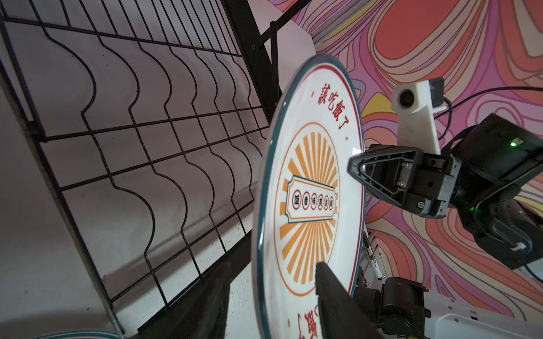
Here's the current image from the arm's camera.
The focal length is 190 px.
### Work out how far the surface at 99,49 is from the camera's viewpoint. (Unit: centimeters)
17.5

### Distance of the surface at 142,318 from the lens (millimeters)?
175

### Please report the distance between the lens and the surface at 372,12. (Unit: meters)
0.638

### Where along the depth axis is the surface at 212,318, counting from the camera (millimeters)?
70

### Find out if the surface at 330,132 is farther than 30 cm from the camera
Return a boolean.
false

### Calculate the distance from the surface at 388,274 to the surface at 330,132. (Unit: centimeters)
74.6

